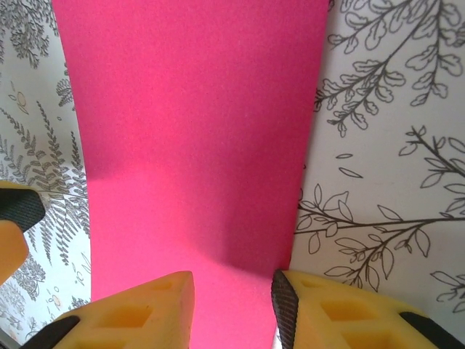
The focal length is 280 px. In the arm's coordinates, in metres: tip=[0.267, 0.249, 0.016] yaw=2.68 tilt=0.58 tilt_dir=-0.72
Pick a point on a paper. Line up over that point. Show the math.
Paper: at (196, 123)
Going straight down, the gripper lands at: (246, 273)
Error right in the image: about -0.016 m
Error up in the image: about 0.051 m
Image right, in the arm's axes = (cos(yaw), sin(yaw)) = (cos(2.68), sin(2.68)) = (-0.895, 0.445)
Image up, in the arm's axes = (-sin(yaw), cos(yaw)) = (-0.445, -0.895)
Move = error right * image right + error up * image up = -0.016 * (-0.895, 0.445) + 0.051 * (-0.445, -0.895) = (-0.008, -0.053) m
Target = tip + move = (0.267, 0.249) + (-0.008, -0.053) = (0.259, 0.196) m
Length of the move = sqrt((-0.008)^2 + (-0.053)^2) = 0.054 m
Lined up before moving (within 0.02 m)? 0.054 >= 0.02, so no
